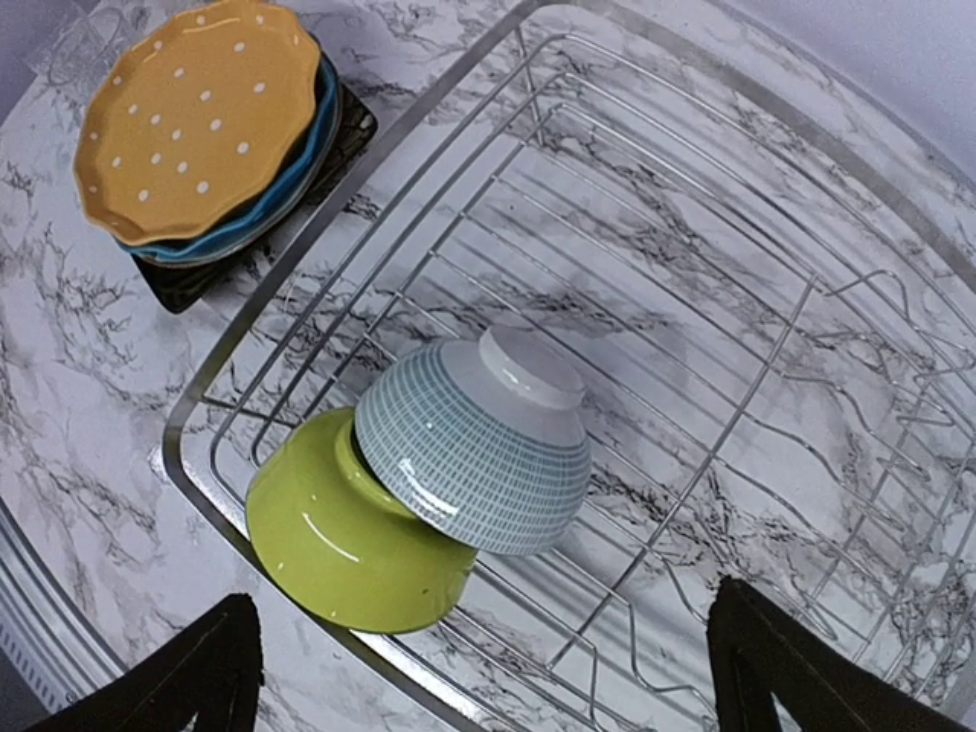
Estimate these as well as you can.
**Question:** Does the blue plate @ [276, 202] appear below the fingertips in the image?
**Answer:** No

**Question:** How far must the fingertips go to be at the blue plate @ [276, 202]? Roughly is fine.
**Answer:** About 0.28 m

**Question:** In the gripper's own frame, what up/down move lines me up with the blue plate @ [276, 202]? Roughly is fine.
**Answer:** Up: 0.04 m

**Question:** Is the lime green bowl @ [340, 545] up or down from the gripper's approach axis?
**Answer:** Down

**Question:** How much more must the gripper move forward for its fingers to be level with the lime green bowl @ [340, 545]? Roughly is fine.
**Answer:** About 0.07 m

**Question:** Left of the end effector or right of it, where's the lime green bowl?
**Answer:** Left

